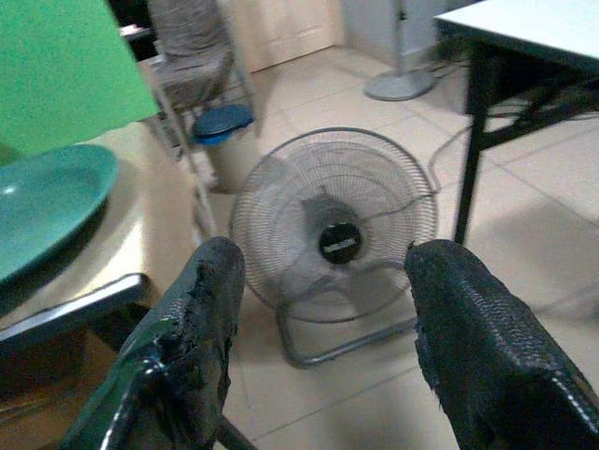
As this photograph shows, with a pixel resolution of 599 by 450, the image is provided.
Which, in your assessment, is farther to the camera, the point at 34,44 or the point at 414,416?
the point at 414,416

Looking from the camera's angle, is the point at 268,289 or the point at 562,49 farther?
the point at 268,289

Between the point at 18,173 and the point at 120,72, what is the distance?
18.2 centimetres

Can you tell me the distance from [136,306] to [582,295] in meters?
0.954

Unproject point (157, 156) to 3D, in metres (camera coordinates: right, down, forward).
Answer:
(-0.186, -0.084, 0.496)

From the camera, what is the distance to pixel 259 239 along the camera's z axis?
775mm

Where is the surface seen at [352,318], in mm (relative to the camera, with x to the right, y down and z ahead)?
(124, 229, 894)

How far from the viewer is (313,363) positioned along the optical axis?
891 mm

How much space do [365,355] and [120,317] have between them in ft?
2.314

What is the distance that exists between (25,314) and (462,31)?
24.47 inches

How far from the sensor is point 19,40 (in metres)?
0.460

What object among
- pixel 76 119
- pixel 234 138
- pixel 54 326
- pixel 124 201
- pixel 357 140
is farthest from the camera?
pixel 234 138

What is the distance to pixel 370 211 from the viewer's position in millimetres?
775

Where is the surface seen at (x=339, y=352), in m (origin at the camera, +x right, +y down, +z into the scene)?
(0.093, 0.310, 0.891)

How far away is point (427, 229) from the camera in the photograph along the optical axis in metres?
0.824

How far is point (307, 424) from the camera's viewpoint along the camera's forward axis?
826 millimetres

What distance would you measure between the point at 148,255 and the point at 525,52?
489mm

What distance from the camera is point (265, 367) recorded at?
3.045 ft

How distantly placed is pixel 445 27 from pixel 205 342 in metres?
0.647

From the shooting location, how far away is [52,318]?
0.895ft

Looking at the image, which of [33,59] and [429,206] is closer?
[33,59]

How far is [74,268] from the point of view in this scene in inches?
12.28

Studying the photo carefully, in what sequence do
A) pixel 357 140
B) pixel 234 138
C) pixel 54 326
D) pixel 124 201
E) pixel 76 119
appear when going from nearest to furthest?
pixel 54 326
pixel 124 201
pixel 76 119
pixel 357 140
pixel 234 138
